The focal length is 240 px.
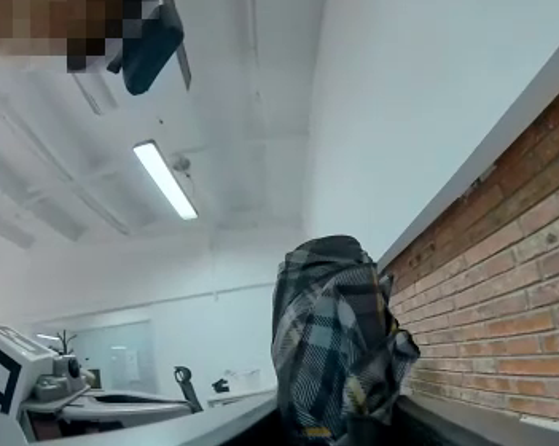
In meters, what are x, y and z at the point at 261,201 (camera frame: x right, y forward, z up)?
(-0.242, 3.387, 0.296)

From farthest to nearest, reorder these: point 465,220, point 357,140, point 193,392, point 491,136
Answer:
1. point 193,392
2. point 357,140
3. point 465,220
4. point 491,136

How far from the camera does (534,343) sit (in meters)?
0.33

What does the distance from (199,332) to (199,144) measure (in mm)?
2345

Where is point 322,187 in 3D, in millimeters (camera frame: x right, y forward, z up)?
(356, 2041, 311)

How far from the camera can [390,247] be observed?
35.41 inches

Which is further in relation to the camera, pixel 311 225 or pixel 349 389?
pixel 311 225

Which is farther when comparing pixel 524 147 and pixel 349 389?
pixel 524 147

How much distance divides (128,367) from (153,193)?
246.6 cm

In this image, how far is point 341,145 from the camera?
140.5 centimetres

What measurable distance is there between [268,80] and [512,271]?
2.15 meters

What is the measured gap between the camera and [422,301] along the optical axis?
869 millimetres

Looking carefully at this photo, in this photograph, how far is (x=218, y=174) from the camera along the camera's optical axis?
290.9 centimetres

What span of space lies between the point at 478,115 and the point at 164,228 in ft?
13.42

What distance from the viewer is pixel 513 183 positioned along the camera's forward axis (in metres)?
0.43

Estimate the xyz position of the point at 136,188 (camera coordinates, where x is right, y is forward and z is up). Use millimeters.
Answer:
(-1853, 3066, 487)

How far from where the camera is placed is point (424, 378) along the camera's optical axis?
2.734ft

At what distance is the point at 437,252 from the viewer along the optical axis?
764 millimetres

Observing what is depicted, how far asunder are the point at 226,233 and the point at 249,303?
3.739 ft

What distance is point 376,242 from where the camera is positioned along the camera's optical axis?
1.02 metres

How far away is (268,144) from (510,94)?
7.806 ft

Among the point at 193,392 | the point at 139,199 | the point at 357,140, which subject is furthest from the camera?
the point at 139,199
